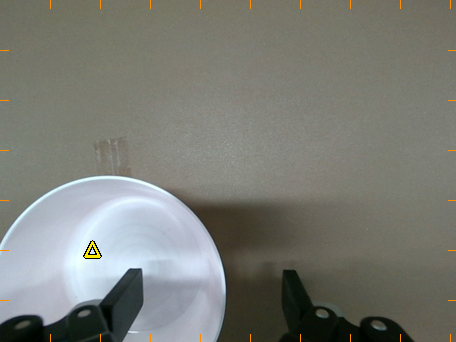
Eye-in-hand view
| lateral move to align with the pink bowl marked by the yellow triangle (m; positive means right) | -0.080 |
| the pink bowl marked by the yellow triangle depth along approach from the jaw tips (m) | 0.017 |
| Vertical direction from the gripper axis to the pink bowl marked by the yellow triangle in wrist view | up |
